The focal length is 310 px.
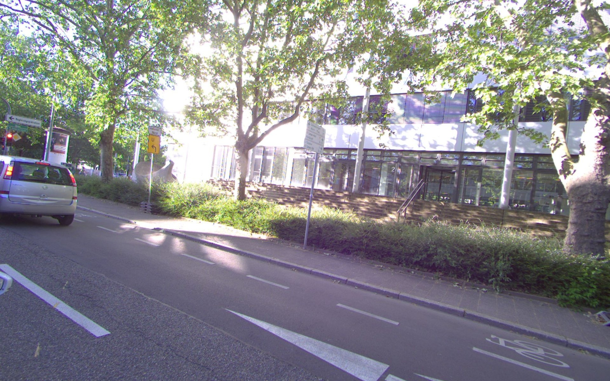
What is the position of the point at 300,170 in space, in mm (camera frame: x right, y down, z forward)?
(-469, -2296, 26522)

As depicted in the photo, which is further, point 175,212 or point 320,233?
point 175,212

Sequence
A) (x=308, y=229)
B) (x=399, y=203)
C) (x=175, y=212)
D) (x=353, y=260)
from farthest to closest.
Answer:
(x=399, y=203) → (x=175, y=212) → (x=308, y=229) → (x=353, y=260)

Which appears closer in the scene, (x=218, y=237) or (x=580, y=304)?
(x=580, y=304)

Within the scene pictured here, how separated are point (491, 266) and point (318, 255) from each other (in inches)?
164

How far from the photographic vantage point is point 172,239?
8891 mm

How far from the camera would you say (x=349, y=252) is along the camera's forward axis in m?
8.90

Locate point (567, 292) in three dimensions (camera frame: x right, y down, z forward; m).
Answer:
(5.26, 1.80, 6.31)

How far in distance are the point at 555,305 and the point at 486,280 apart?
1259 millimetres

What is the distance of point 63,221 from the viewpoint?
8.51 metres

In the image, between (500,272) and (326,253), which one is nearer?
(500,272)

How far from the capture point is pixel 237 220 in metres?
11.1

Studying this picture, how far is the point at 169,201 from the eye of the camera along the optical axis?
12677 mm

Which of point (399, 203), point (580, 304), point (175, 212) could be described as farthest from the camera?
point (399, 203)

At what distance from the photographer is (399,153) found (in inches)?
839

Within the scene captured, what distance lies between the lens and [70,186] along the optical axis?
8068 mm

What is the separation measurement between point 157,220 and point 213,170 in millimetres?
19979

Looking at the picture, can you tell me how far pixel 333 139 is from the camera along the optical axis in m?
23.6

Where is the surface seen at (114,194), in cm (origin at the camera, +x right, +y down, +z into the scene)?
(-929, -23, 1517)

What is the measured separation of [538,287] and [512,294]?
526mm

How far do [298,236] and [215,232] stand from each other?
9.24 feet

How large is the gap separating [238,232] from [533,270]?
829 centimetres

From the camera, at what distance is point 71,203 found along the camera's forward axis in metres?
8.16
